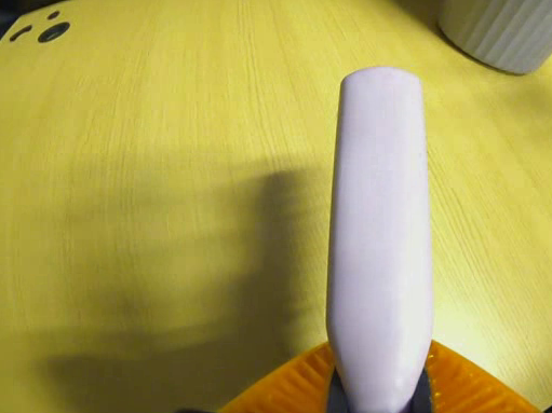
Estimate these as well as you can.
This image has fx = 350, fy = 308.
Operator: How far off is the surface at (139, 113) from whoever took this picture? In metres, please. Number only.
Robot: 0.249
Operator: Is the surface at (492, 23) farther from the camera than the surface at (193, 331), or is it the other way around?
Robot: surface at (492, 23)
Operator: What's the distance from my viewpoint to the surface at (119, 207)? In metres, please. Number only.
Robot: 0.214
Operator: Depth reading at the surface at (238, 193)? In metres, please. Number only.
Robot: 0.220
